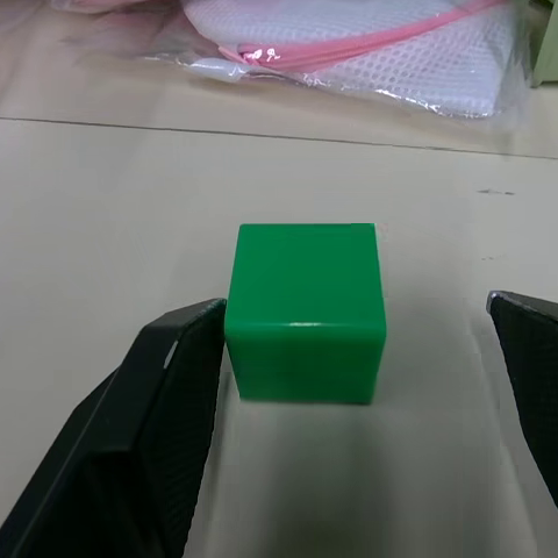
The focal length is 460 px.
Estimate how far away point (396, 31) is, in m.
0.18
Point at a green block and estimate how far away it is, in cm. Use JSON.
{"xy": [305, 326], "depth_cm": 8.3}
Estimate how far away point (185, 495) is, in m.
0.07
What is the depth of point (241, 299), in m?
0.09
